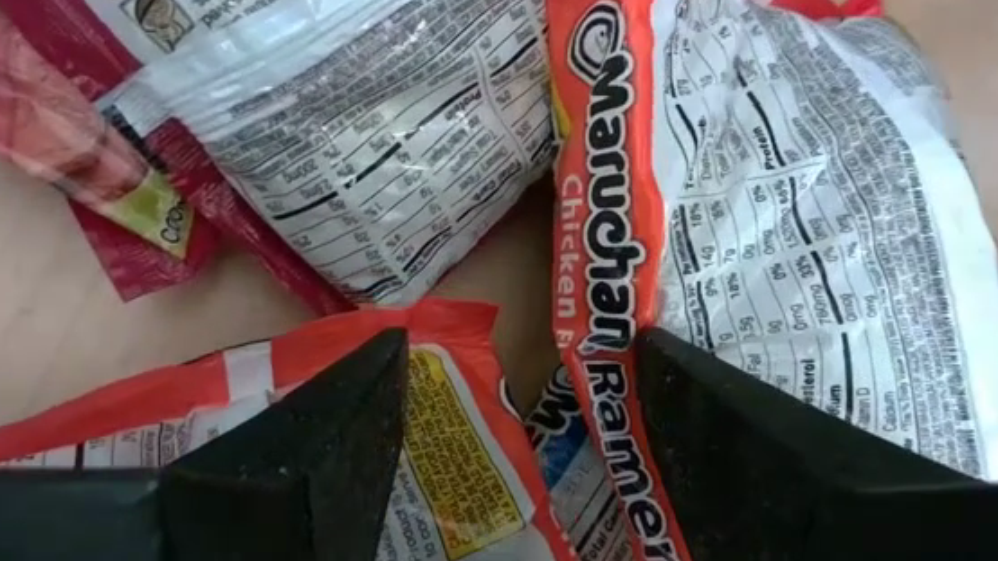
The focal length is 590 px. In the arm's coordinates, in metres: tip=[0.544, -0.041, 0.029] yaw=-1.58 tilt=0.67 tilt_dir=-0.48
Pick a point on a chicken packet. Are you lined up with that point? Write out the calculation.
Chicken packet: at (604, 314)
Spot straight below the gripper: (501, 352)
Offset right in the image ≈ 0.015 m
Offset up in the image ≈ 0.006 m
Image right, in the arm's axes = (cos(yaw), sin(yaw)) = (cos(-1.58), sin(-1.58)) = (-0.009, -1.000)
Image up, in the arm's axes = (-sin(yaw), cos(yaw)) = (1.000, -0.009)
Move = offset right × image right + offset up × image up = 0.015 × (-0.009, -1.000) + 0.006 × (1.000, -0.009) = (0.006, -0.015) m
New position = tip + move = (0.544, -0.041) + (0.006, -0.015) = (0.550, -0.056) m
Distance to move = √(0.006² + (-0.015)²) = 0.016 m
Lined up (within 0.02 m)? 0.016 < 0.02, so yes
